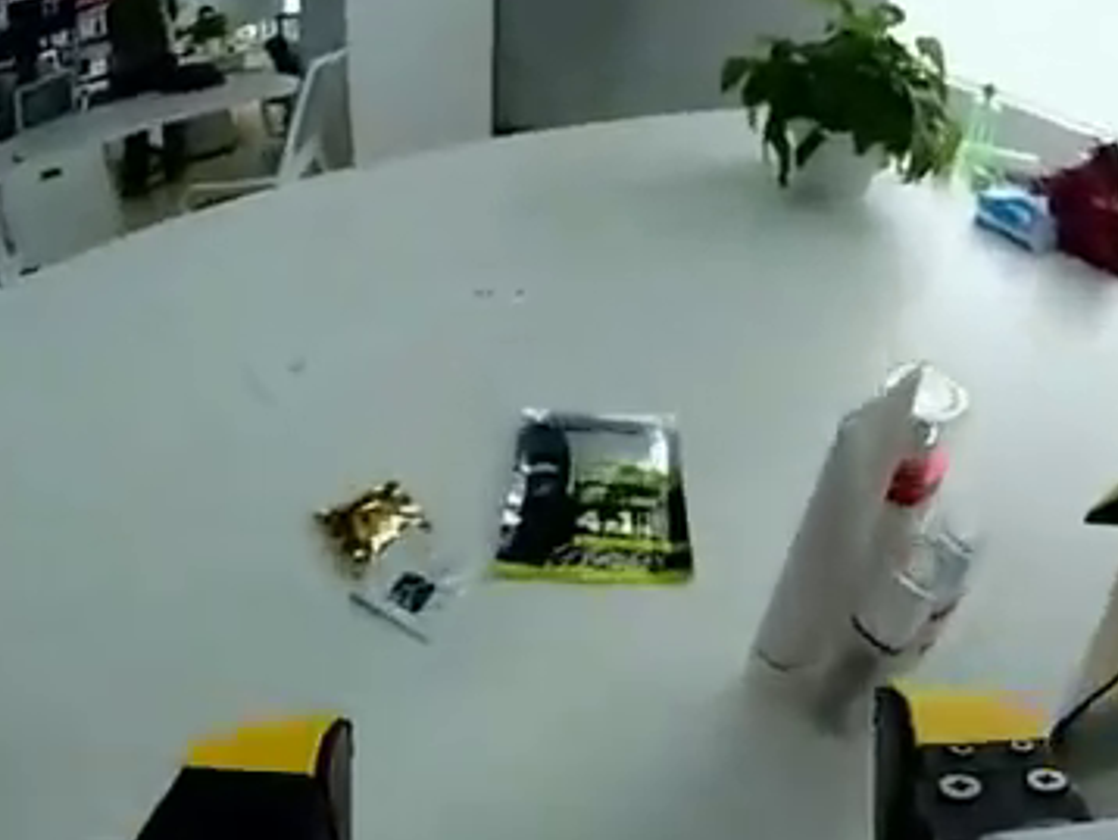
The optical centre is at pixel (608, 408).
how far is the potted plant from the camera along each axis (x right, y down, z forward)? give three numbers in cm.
(36.4, -43.2, 85.3)
